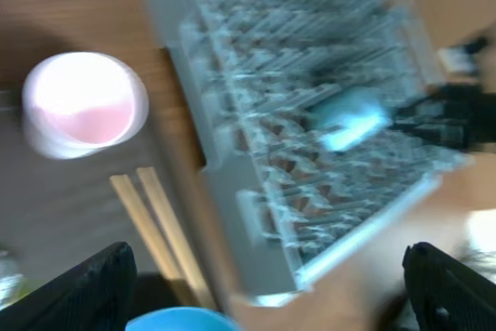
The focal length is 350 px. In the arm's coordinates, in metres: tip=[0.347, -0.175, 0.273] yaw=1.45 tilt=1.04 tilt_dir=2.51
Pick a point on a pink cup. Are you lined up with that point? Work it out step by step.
Pink cup: at (83, 91)
Spot straight below the gripper: (60, 272)
Gap right in the picture ≈ -0.024 m, ignoring height (the point only appears right of the landing spot because of the viewpoint)
Gap up in the picture ≈ 0.137 m
Picture right, in the arm's axes = (cos(yaw), sin(yaw)) = (cos(1.45), sin(1.45)) = (0.121, 0.993)
Picture up, in the arm's axes = (-sin(yaw), cos(yaw)) = (-0.993, 0.121)
Move = gap right × picture right + gap up × picture up = -0.024 × (0.121, 0.993) + 0.137 × (-0.993, 0.121) = (-0.139, -0.007) m
Target = tip + move = (0.347, -0.175) + (-0.139, -0.007) = (0.208, -0.182) m
Distance to move = √((-0.139)² + (-0.007)²) = 0.139 m
Lined up (within 0.02 m)? 0.139 ≥ 0.02, so no
